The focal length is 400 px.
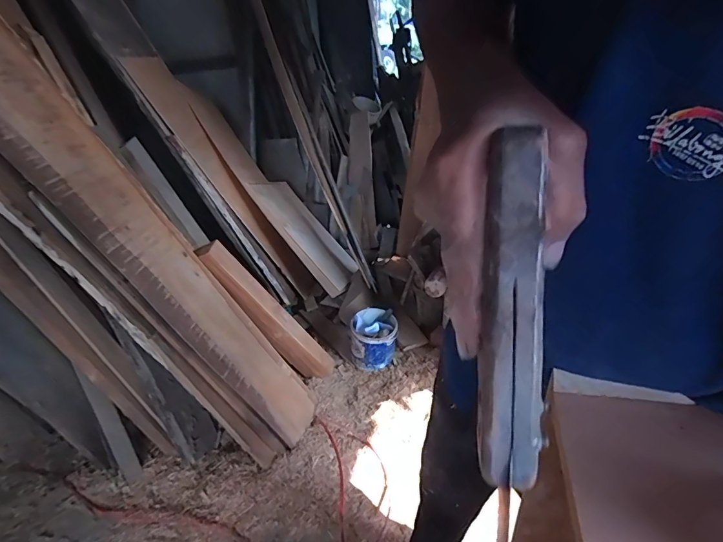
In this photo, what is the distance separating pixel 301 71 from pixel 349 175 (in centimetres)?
62.3

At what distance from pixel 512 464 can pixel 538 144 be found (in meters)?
0.13

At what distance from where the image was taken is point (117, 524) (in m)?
1.18

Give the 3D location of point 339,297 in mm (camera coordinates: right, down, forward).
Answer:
(-105, 126, 1873)

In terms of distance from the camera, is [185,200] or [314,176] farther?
[314,176]

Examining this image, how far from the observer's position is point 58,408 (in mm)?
1248

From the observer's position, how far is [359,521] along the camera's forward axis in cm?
114.8

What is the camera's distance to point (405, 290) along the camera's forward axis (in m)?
1.90

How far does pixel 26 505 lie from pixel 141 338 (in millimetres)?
822

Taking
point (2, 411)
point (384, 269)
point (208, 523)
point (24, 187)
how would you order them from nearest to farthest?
point (24, 187)
point (208, 523)
point (2, 411)
point (384, 269)

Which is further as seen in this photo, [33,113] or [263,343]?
[263,343]

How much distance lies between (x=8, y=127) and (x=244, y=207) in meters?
1.12

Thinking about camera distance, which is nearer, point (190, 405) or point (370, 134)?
point (190, 405)

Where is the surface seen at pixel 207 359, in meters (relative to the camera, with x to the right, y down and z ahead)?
(-0.444, 0.254, 1.145)

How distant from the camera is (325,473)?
126.3 centimetres

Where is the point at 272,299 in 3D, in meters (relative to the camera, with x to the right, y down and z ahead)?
(-0.321, 0.104, 1.436)

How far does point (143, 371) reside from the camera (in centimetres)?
121.2

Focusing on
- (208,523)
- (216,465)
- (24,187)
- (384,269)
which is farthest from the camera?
(384,269)

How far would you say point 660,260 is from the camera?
0.20 metres

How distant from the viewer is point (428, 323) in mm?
1812

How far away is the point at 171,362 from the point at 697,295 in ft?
3.81

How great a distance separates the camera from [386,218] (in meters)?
2.55

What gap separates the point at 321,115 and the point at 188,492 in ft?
6.23
